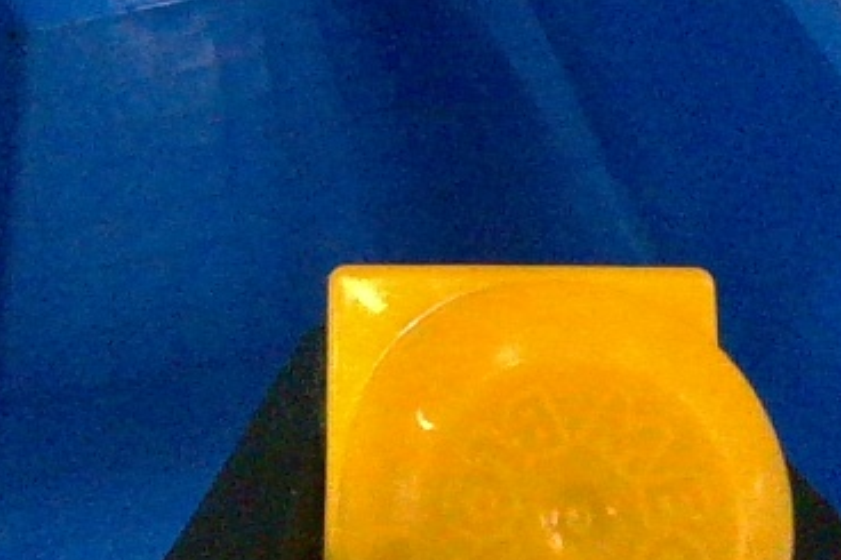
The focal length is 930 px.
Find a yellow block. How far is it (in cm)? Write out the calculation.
Pixel: (558, 481)
Edge pixels: (327, 476), (785, 476)
Size in pixels = 785 − 327 = 458 px
Actual size ≈ 3.2 cm
Distance from the camera = focal length × actual size ÷ size in pixels = 930 × 3.2 ÷ 458 = 6.5 cm
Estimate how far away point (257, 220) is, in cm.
45.3
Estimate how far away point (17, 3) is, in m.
0.540
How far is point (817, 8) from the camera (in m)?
0.274
